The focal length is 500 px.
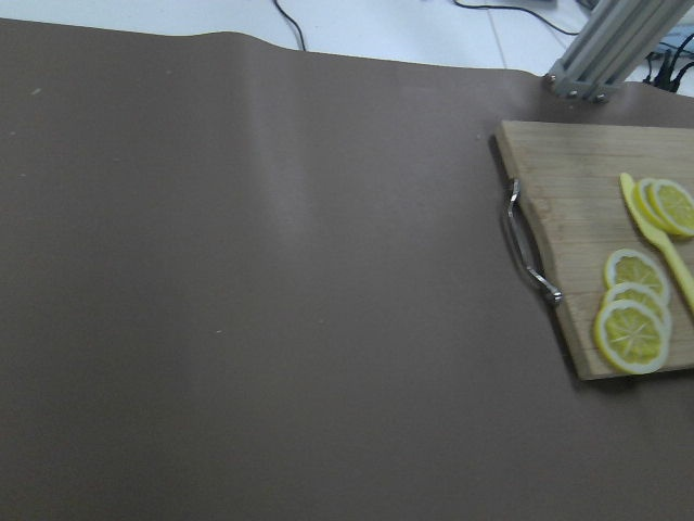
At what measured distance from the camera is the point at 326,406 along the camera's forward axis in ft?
1.10

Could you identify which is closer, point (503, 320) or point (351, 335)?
point (351, 335)

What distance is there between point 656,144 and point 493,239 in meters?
0.23

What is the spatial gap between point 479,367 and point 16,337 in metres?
0.31

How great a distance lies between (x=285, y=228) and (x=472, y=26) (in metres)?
0.50

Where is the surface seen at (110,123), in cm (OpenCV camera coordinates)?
(-18.4, -10.9, 39.1)

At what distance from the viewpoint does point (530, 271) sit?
415 mm

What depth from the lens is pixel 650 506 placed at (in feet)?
1.16

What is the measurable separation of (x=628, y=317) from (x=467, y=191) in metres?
0.16

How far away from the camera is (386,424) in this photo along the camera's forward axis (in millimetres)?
338

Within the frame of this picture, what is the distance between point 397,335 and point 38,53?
363 millimetres

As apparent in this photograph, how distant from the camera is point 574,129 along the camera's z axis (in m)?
0.49

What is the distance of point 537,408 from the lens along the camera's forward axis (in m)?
0.37

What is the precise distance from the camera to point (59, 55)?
0.41 meters

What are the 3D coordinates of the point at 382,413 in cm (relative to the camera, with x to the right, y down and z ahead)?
(2.3, 10.1, 34.1)

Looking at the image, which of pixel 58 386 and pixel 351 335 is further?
pixel 351 335

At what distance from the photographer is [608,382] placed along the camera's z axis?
39.0cm

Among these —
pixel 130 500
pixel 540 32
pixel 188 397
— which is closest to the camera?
pixel 130 500

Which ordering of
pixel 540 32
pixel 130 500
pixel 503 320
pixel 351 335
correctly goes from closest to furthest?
pixel 130 500
pixel 351 335
pixel 503 320
pixel 540 32

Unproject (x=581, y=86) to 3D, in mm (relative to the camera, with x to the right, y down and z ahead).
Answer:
(237, -179, 509)

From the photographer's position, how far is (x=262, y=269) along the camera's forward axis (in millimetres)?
367

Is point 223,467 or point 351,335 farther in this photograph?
point 351,335

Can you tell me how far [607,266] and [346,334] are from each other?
0.746 ft
